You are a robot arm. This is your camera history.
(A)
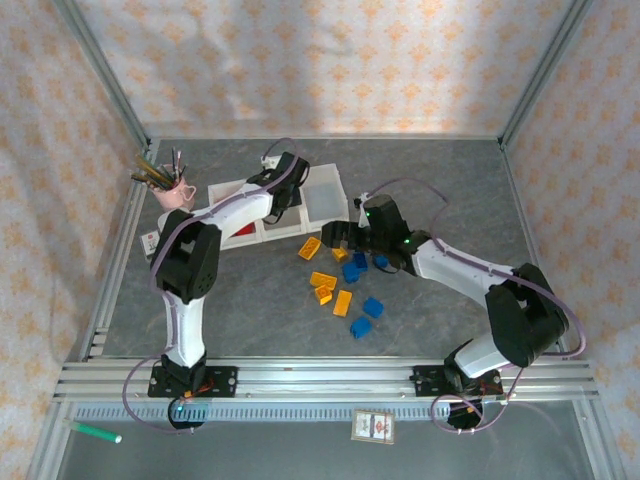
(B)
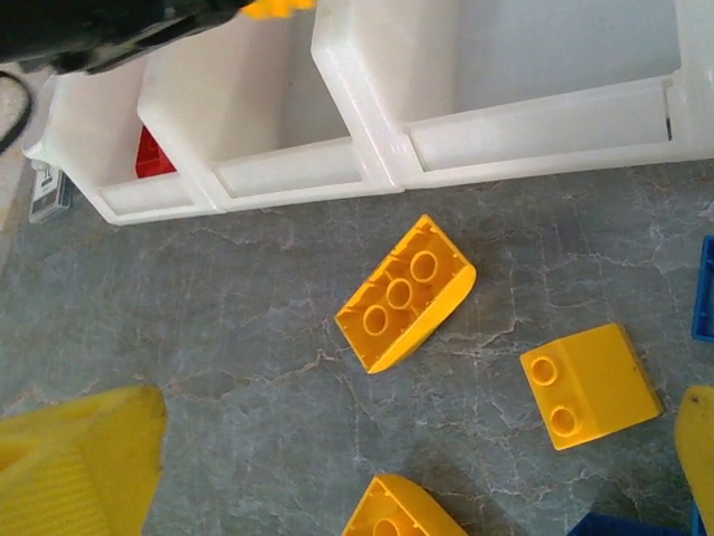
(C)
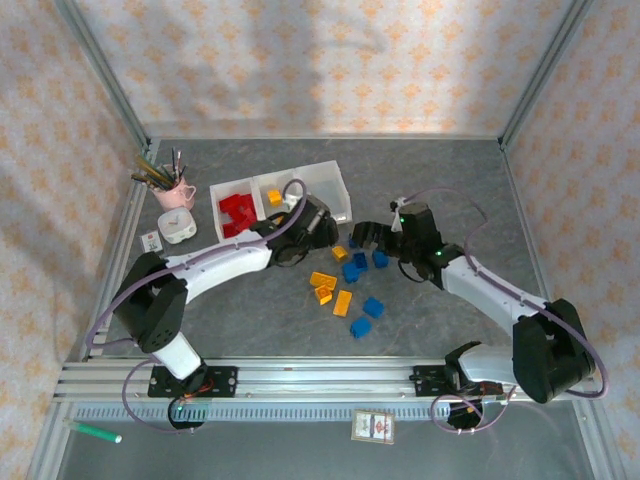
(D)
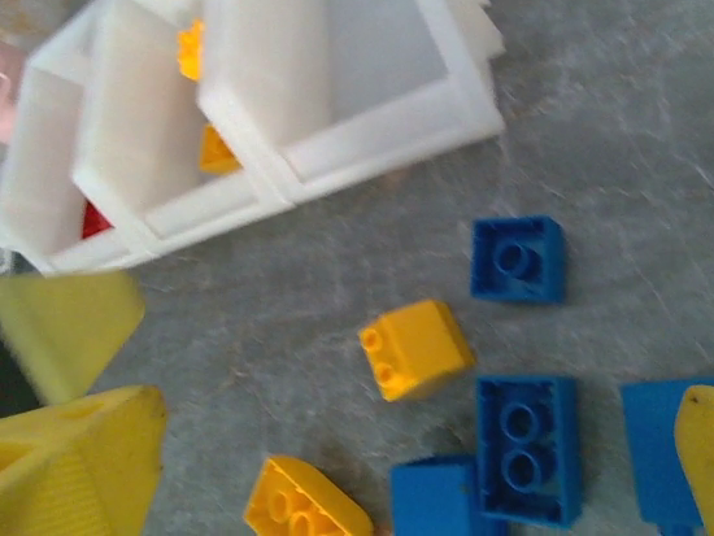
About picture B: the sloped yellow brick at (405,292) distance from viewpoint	21.7 cm
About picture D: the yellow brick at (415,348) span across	4.4 cm
